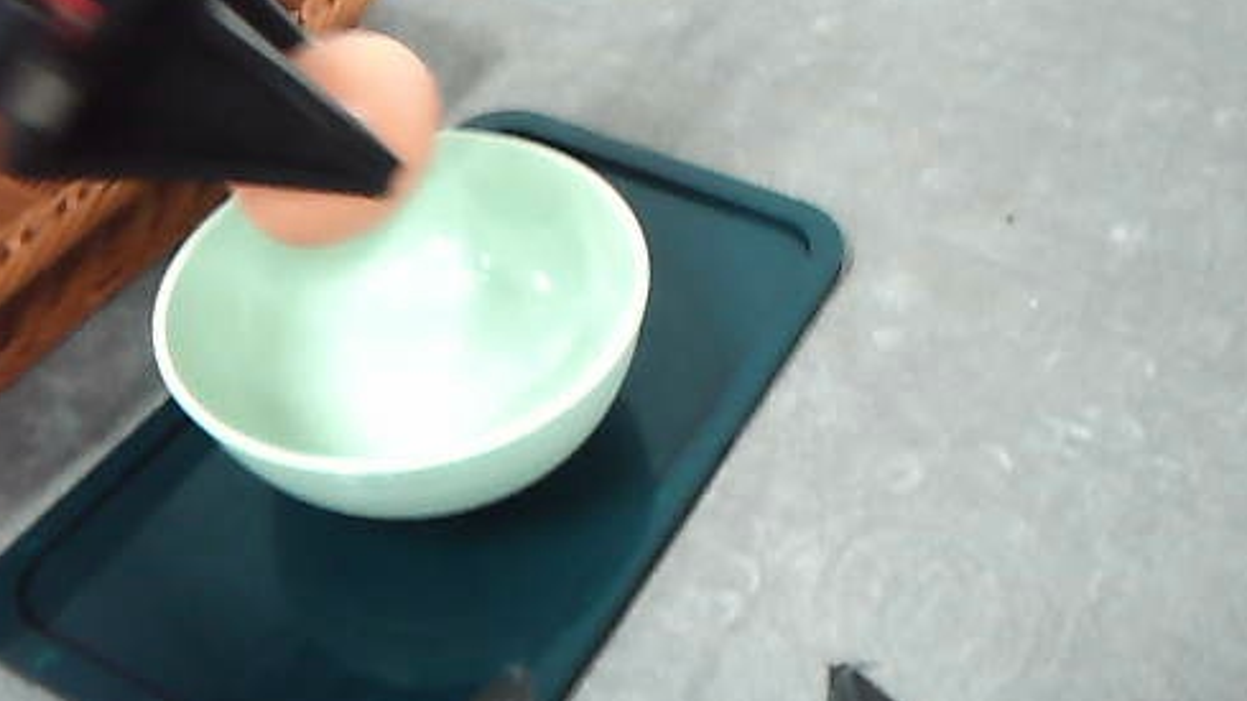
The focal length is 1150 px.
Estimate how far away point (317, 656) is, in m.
0.311
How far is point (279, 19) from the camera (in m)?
0.283
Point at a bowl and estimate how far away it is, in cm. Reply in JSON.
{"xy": [411, 345], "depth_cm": 36.4}
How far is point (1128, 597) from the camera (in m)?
0.324
